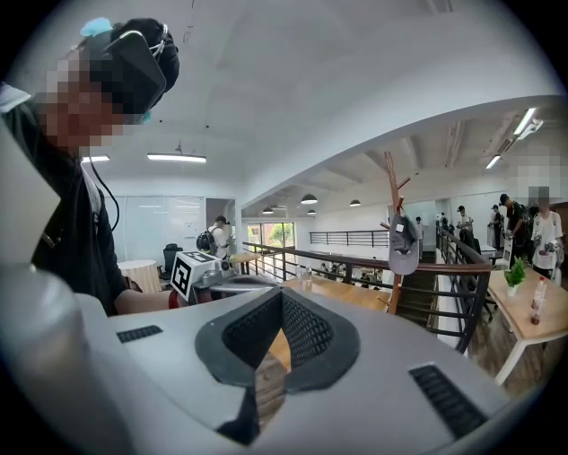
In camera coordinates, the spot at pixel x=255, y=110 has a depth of 1.9 meters.
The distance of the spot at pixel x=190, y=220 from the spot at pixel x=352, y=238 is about 6.3 meters.
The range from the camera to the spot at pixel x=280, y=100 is 1.8 meters.
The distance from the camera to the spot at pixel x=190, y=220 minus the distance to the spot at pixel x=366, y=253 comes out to -2.6 meters.
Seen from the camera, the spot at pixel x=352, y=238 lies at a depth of 6.0 meters.
